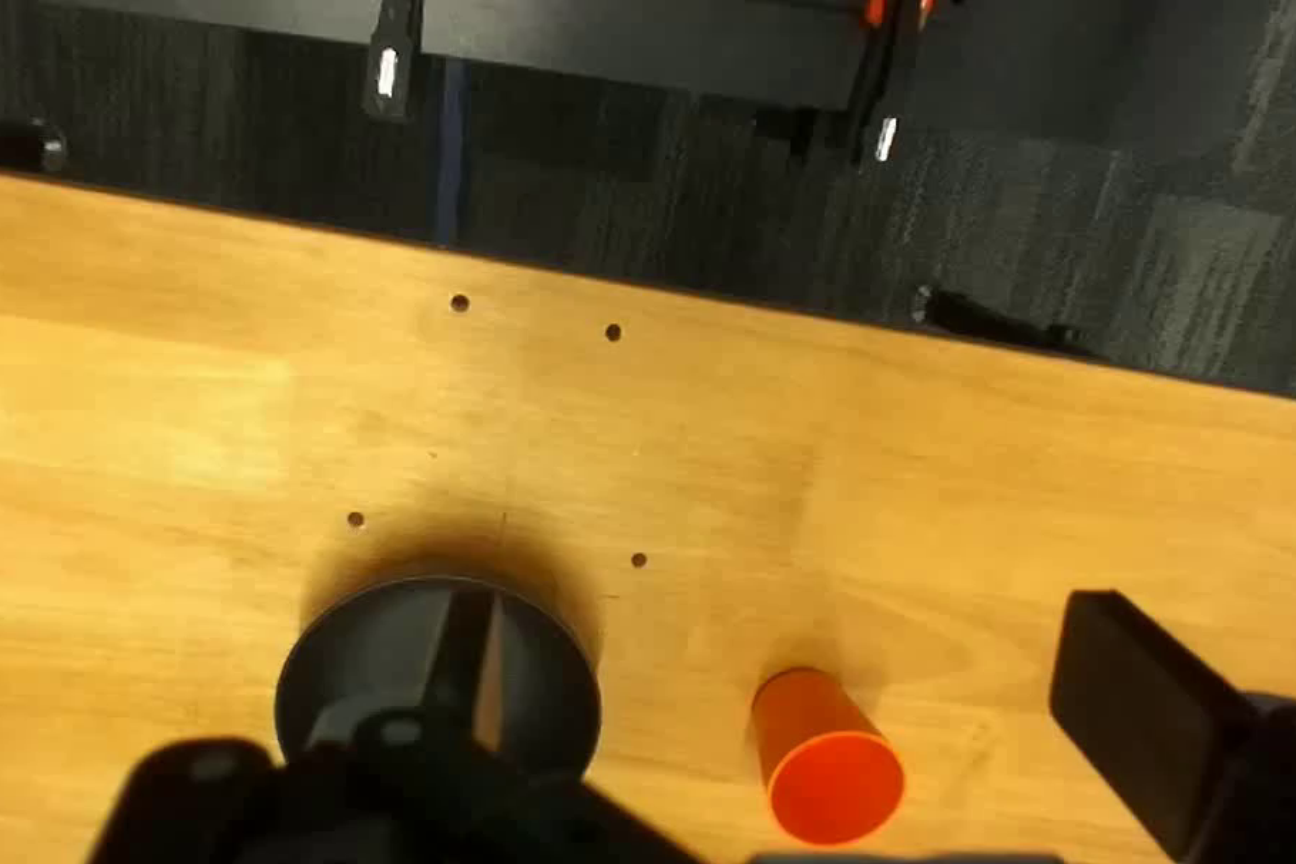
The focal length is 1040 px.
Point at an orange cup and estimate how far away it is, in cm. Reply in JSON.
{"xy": [822, 749], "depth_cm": 61.9}
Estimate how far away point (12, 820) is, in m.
0.65
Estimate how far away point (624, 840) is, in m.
0.09
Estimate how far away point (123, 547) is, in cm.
57.8
